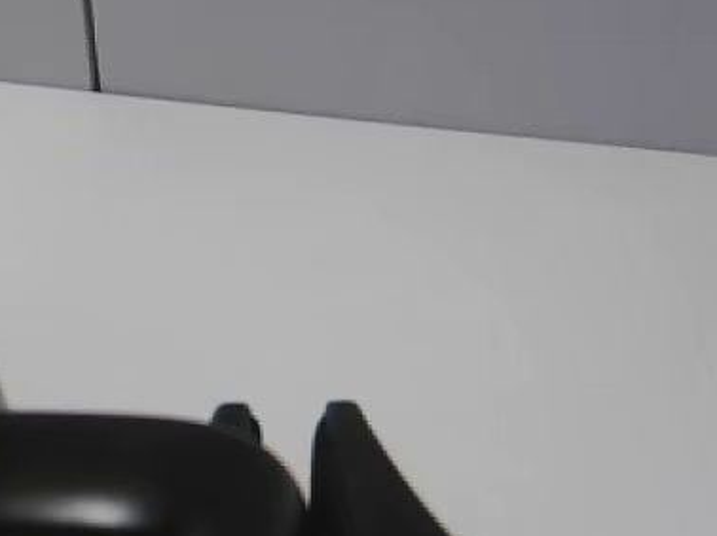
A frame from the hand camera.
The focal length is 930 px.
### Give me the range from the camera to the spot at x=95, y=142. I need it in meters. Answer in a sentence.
Relative to the camera, the spot at x=95, y=142 sits at a depth of 0.355 meters.

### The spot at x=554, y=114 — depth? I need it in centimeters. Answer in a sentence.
From the viewpoint of this photo, the spot at x=554, y=114 is 37.8 centimeters away.

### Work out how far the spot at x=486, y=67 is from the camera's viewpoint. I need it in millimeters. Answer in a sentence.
Seen from the camera, the spot at x=486, y=67 lies at a depth of 369 millimeters.

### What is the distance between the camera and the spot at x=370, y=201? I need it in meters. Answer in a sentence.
The distance from the camera to the spot at x=370, y=201 is 0.334 meters.

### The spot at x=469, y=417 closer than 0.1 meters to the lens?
no

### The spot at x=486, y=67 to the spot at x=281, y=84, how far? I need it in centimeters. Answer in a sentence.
The 3D distance between the spot at x=486, y=67 and the spot at x=281, y=84 comes to 8.2 centimeters.

